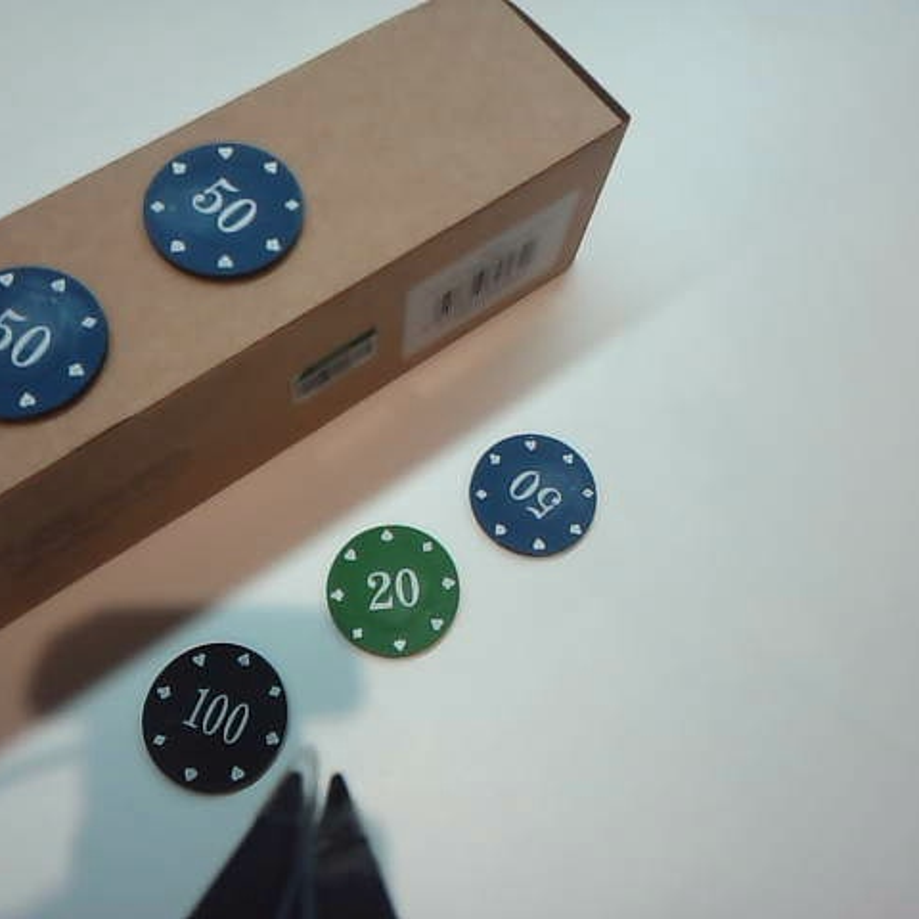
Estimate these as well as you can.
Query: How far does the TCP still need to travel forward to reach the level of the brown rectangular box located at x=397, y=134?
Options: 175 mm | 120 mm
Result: 175 mm
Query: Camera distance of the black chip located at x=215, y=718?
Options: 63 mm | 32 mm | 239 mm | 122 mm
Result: 239 mm
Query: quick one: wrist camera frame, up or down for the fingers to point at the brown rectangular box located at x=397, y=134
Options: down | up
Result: up
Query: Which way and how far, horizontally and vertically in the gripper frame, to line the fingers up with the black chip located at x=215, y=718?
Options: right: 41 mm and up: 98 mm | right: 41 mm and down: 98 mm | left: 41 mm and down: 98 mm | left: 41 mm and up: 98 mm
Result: left: 41 mm and down: 98 mm
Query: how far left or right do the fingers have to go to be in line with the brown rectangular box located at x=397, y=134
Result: Right: 8 mm
